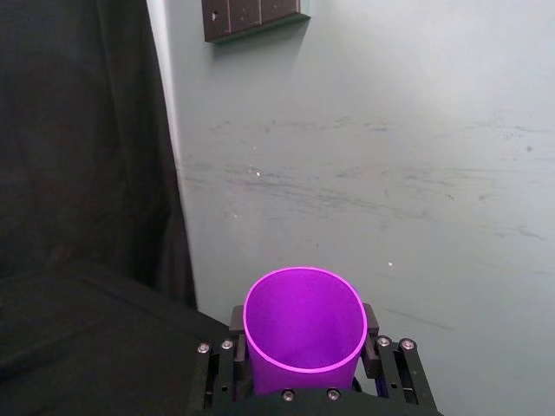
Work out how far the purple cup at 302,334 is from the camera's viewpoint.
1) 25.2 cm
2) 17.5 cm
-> 2
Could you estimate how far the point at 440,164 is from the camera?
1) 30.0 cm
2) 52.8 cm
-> 2
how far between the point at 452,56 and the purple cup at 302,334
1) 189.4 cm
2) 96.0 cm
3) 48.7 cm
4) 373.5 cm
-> 3
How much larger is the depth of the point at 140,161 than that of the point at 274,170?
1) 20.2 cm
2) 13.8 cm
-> 2
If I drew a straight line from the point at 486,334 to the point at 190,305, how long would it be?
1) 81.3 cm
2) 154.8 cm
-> 1
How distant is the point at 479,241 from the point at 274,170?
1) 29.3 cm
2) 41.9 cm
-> 2
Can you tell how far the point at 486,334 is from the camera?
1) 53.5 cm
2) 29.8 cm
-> 1
